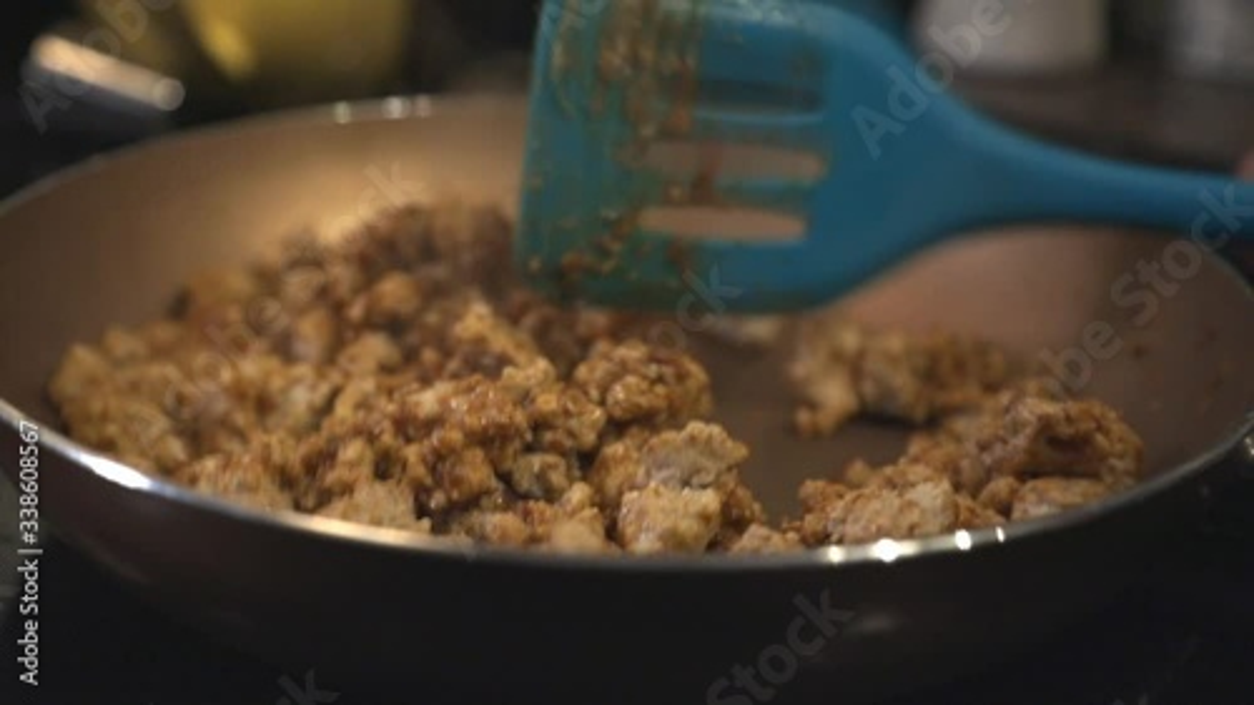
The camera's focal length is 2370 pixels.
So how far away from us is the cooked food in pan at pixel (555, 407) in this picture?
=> About 474 millimeters
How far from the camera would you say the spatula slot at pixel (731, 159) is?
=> About 525 millimeters
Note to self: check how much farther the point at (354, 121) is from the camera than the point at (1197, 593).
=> About 134 millimeters
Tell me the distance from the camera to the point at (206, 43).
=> About 675 millimeters
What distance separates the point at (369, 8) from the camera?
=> About 679 millimeters
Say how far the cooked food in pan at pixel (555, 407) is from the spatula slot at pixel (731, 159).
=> About 83 millimeters
